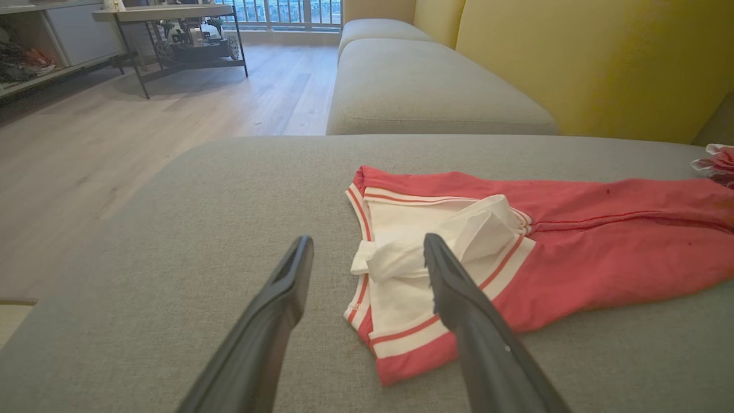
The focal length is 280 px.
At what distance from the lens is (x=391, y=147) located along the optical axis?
41.2 cm

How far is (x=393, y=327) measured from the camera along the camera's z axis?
18.7 cm

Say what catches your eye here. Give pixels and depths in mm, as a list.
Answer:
- yellow backrest (585, 63): 627 mm

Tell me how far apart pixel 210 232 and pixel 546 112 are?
0.807 m

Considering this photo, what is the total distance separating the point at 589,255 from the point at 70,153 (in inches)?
68.37

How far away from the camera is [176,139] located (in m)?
1.261

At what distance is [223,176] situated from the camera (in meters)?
0.348

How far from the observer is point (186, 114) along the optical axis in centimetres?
148.6

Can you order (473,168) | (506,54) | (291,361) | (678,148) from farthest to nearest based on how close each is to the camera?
(506,54) > (678,148) > (473,168) > (291,361)

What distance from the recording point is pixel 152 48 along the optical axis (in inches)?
88.16

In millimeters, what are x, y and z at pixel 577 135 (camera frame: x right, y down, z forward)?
(511, -205, 665)

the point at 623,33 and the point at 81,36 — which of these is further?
the point at 81,36

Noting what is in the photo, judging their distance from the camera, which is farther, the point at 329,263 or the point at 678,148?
the point at 678,148

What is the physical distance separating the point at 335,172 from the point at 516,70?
87.5cm

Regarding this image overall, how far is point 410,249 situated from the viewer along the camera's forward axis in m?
0.208

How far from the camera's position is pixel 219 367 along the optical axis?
0.056 m

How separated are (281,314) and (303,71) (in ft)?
8.441

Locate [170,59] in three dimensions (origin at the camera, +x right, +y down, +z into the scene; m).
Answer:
(-1.587, -1.294, 2.192)
